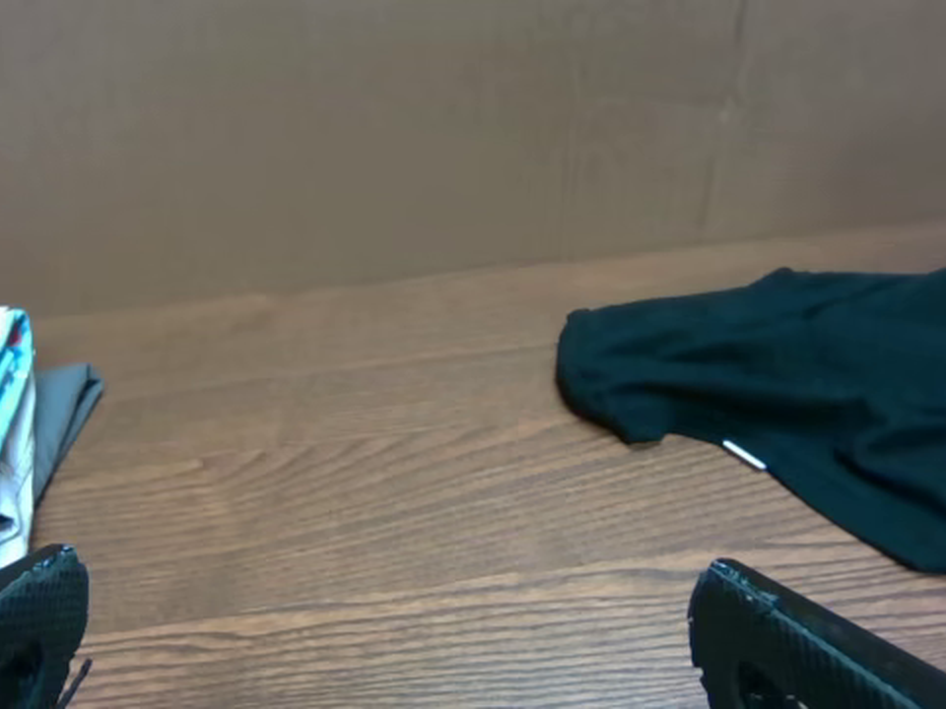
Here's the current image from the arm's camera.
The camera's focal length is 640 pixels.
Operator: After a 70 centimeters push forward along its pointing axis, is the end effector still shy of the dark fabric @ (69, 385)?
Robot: no
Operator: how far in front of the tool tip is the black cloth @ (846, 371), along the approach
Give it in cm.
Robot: 29
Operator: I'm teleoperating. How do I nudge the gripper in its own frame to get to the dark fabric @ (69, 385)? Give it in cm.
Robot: 22 left, then 14 down, then 31 forward
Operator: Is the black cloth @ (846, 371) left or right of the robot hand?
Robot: right
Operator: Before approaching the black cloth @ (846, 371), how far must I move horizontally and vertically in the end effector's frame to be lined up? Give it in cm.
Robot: 29 right, then 12 down
